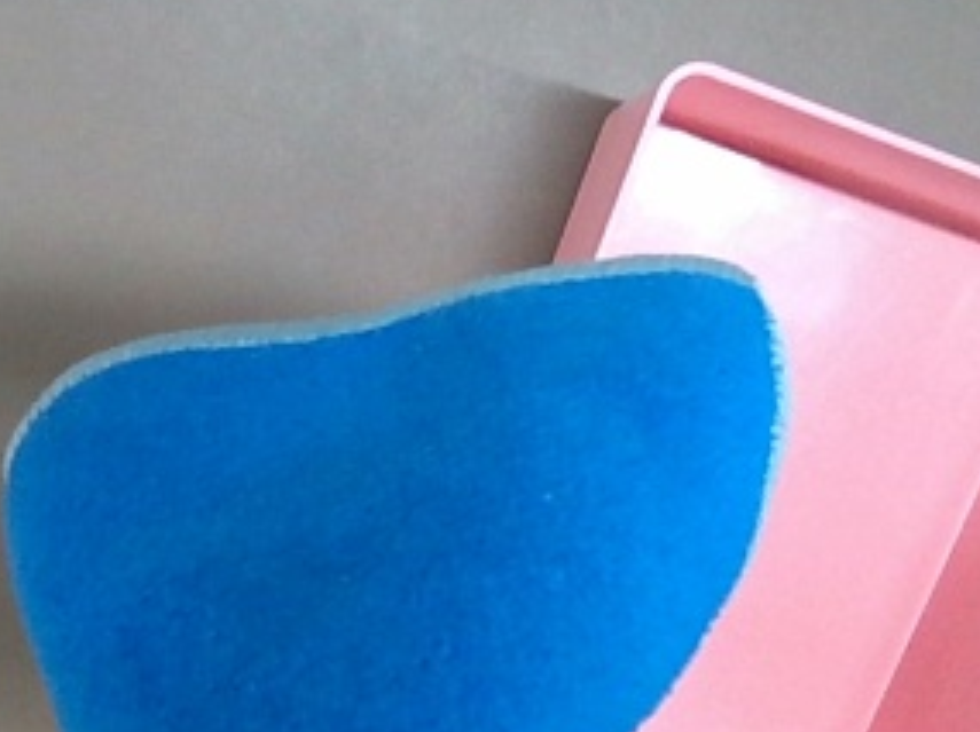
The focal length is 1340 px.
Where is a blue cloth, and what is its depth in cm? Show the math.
Position in the image: (366, 582)
Opposite edges: (57, 707), (697, 643)
Apparent span = sqrt((697 - 57)^2 + (707 - 643)^2) = 643 px
Physical span: about 8.0 cm
Depth = focal length * physical span / apparent span = 1340 * 8.0 / 643 = 16.7 cm
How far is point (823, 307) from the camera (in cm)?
57.5
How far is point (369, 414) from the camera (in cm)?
17.9
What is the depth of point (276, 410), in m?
0.18
